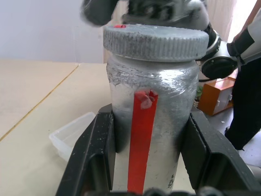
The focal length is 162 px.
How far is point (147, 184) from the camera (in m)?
0.087
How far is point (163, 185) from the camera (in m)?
0.091
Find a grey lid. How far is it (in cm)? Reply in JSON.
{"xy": [155, 40], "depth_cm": 5.7}
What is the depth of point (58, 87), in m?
0.450
